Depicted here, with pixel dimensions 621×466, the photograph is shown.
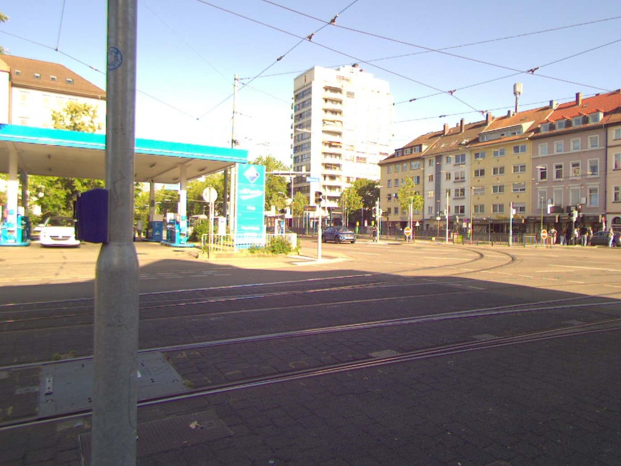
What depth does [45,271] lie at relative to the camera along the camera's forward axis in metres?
12.7

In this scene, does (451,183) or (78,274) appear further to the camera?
(451,183)

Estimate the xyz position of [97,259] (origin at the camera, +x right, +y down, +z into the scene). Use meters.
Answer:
(-7.44, 0.88, 15.46)

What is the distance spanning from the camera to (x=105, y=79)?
155 centimetres

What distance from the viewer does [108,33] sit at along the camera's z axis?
5.05 feet

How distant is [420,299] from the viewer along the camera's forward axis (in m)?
7.88

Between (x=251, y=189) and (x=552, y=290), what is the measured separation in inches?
530

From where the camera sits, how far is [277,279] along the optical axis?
10.7 m

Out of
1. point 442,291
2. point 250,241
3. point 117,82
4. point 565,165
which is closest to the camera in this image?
point 117,82

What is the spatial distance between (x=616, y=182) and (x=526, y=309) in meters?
57.7

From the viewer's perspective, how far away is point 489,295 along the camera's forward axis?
8.55m

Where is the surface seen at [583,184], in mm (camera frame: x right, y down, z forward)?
(35177, -6009, 56983)

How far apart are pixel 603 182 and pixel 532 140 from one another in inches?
452

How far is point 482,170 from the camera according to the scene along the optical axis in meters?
70.0

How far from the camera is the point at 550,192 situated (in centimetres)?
6058

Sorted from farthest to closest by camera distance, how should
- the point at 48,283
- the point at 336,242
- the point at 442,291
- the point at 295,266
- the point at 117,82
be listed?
the point at 336,242, the point at 295,266, the point at 48,283, the point at 442,291, the point at 117,82

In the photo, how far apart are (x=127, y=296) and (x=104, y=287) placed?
1.72 m

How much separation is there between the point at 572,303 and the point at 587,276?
510 cm

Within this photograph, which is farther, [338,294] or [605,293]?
[605,293]

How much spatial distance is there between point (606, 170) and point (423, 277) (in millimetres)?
55517

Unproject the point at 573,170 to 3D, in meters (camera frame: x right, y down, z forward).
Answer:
(37.26, -8.58, 62.62)

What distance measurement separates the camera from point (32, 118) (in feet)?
179

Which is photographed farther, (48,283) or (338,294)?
(48,283)
